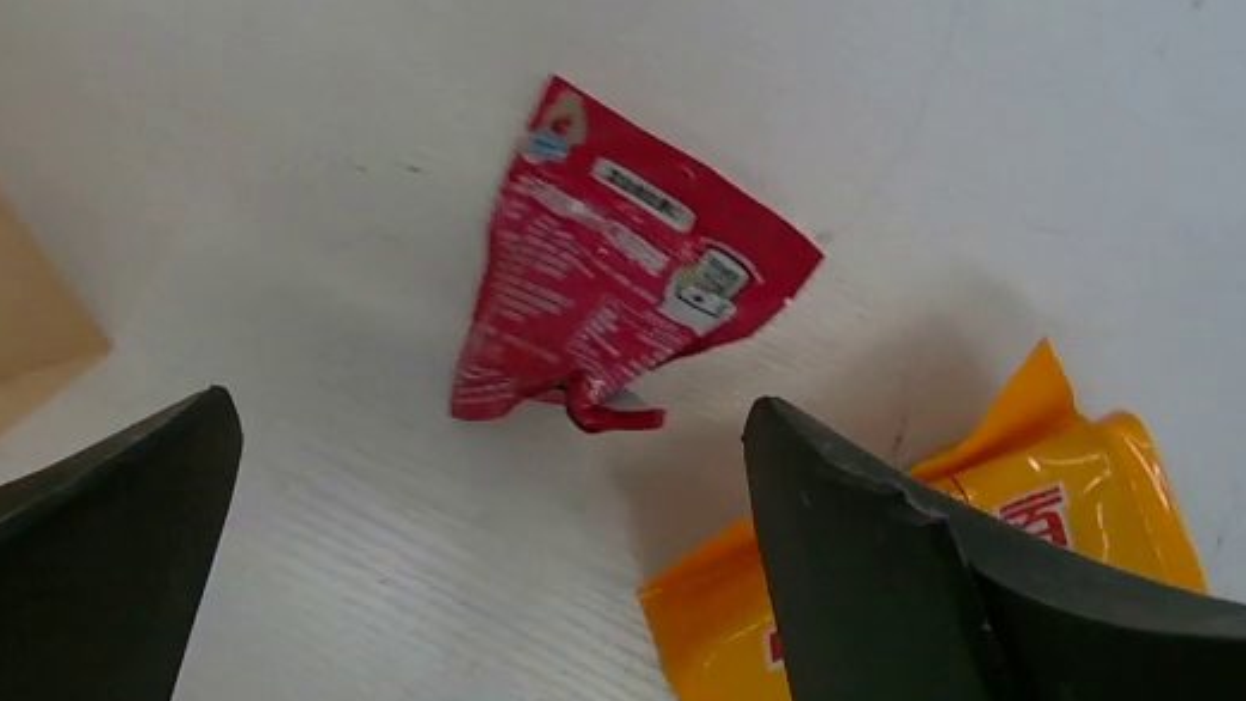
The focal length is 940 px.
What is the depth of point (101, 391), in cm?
28.3
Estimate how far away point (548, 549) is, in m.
0.286
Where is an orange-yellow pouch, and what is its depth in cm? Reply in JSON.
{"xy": [740, 673], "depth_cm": 22.4}
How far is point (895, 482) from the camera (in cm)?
10.5
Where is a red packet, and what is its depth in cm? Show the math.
Position in the image: (615, 276)
Endpoints: (545, 401), (692, 158)
Size in the image = √((692 - 545)² + (401 - 158)²) = 284 px
Physical size ≈ 8.0 cm
Depth = focal length · physical size / size in the image = 940 · 8.0 / 284 = 26.5 cm
